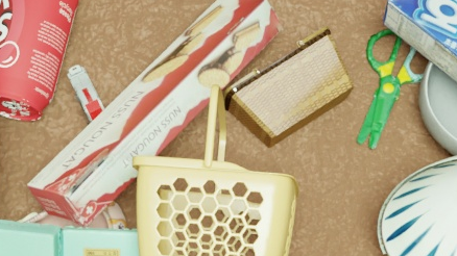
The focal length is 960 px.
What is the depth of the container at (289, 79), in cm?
88.6
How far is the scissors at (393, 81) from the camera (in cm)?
89.5
